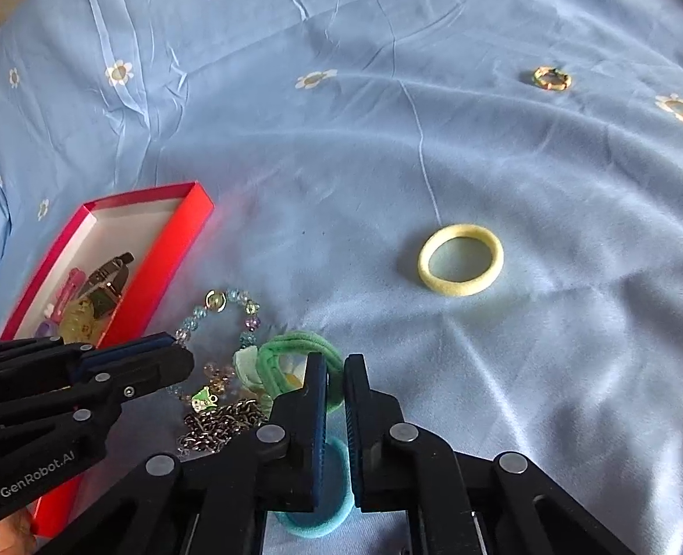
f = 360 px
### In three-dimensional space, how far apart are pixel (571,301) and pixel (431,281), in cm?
6.0 cm

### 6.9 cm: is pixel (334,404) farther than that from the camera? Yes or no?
yes

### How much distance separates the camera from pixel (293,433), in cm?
8.2 cm

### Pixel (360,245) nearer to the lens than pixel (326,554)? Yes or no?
no

